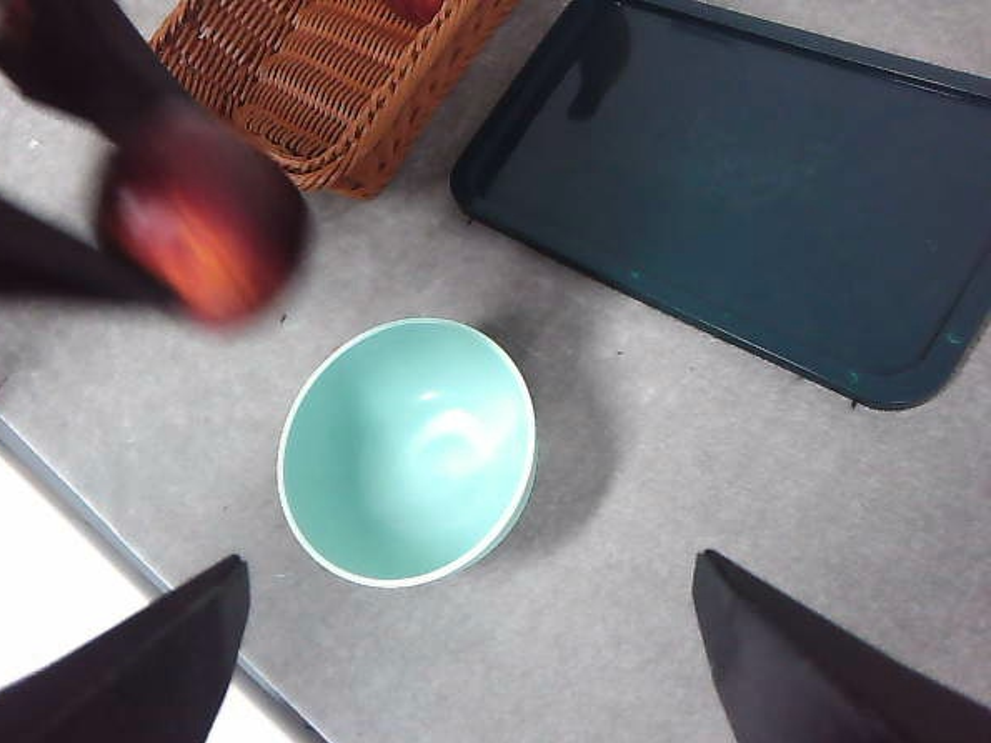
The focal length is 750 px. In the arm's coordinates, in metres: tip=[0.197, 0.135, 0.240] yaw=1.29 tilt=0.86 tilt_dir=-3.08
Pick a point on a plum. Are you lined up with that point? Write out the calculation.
Plum: at (204, 235)
Spot straight below the gripper: (658, 678)
Error right in the image ≈ -0.055 m
Error up in the image ≈ 0.069 m
Image right, in the arm's axes = (cos(yaw), sin(yaw)) = (cos(1.29), sin(1.29)) = (0.277, 0.961)
Image up, in the arm's axes = (-sin(yaw), cos(yaw)) = (-0.961, 0.277)
Move = error right * image right + error up * image up = -0.055 * (0.277, 0.961) + 0.069 * (-0.961, 0.277) = (-0.082, -0.034) m
Target = tip + move = (0.197, 0.135) + (-0.082, -0.034) = (0.115, 0.101) m
Length of the move = sqrt((-0.082)^2 + (-0.034)^2) = 0.089 m
Lined up (within 0.02 m)? 0.089 >= 0.02, so no
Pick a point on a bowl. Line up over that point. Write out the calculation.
Bowl: at (408, 453)
Spot straight below the gripper: (658, 678)
Error right in the image ≈ -0.113 m
Error up in the image ≈ 0.106 m
Image right, in the arm's axes = (cos(yaw), sin(yaw)) = (cos(1.29), sin(1.29)) = (0.277, 0.961)
Image up, in the arm's axes = (-sin(yaw), cos(yaw)) = (-0.961, 0.277)
Move = error right * image right + error up * image up = -0.113 * (0.277, 0.961) + 0.106 * (-0.961, 0.277) = (-0.133, -0.079) m
Target = tip + move = (0.197, 0.135) + (-0.133, -0.079) = (0.064, 0.056) m
Length of the move = sqrt((-0.133)^2 + (-0.079)^2) = 0.155 m
Lined up already (within 0.02 m)? 0.155 >= 0.02, so no
